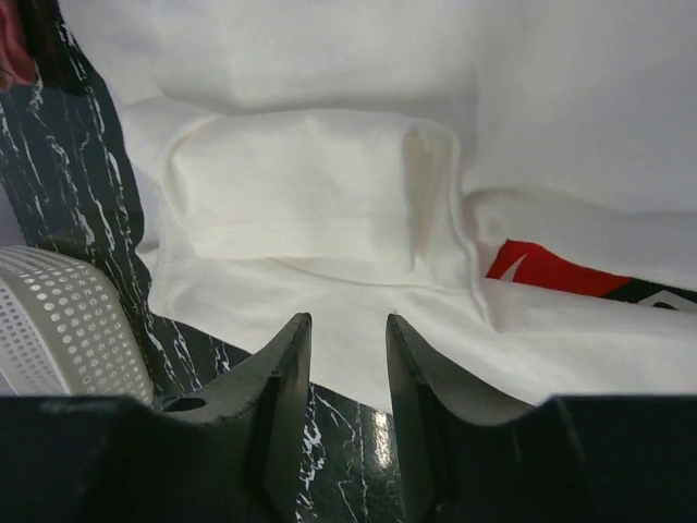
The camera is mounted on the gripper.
If the photo were rotated a quarter turn counterclockwise, would the white cloth at pixel x=584, y=157 end up nearer the top or bottom?
Answer:
Top.
If the right half of the photo were blacked out, could you still see the part of the basket at pixel x=66, y=337?
Answer:
Yes.
